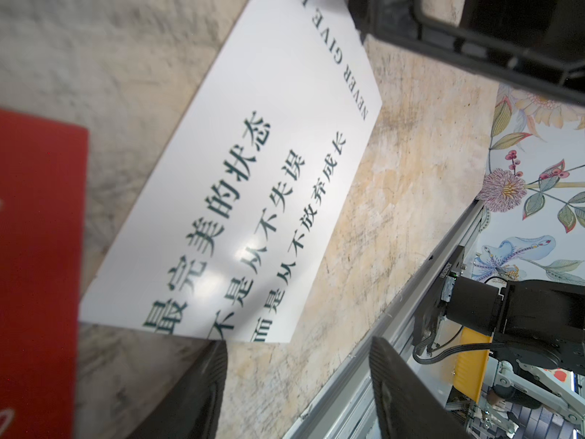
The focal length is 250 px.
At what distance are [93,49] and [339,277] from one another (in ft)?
0.468

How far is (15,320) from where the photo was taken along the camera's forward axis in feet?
0.188

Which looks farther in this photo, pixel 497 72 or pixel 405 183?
pixel 405 183

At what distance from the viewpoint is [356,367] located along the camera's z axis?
20.4 centimetres

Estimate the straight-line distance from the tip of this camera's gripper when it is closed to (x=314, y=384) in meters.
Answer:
0.081

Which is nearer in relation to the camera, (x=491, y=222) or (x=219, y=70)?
(x=219, y=70)

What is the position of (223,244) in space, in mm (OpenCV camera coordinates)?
(-25, 8, 91)

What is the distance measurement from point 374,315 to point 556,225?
54.5cm

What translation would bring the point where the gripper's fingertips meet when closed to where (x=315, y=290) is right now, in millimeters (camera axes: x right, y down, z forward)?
(10, -11, 43)

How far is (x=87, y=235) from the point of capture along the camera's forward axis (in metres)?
0.064

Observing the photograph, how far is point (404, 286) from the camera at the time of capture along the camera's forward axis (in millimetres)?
253

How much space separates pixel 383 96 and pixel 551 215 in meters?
0.577

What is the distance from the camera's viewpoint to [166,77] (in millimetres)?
68

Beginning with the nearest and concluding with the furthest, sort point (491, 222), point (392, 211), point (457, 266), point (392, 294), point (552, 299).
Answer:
point (392, 211)
point (392, 294)
point (552, 299)
point (457, 266)
point (491, 222)

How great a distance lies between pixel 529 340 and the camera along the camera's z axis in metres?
0.268

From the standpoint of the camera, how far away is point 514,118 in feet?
1.560

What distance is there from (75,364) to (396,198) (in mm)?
197

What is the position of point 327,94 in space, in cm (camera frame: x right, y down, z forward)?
(1.7, -5.5, 11.5)

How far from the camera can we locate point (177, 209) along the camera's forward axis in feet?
0.255

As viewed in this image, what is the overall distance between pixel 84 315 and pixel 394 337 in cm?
26.2

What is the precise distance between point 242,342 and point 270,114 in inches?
3.51

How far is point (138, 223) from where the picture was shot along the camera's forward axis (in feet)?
0.234

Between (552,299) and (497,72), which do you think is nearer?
(497,72)

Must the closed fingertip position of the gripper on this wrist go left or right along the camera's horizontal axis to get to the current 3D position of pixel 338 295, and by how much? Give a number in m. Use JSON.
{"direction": "right", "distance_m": 0.027}

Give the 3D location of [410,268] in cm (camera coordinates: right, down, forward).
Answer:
(12.4, 4.8, 25.5)

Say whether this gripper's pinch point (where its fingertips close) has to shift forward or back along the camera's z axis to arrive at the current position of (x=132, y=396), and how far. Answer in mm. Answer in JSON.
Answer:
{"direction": "back", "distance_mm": 17}

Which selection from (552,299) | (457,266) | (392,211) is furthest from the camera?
(457,266)
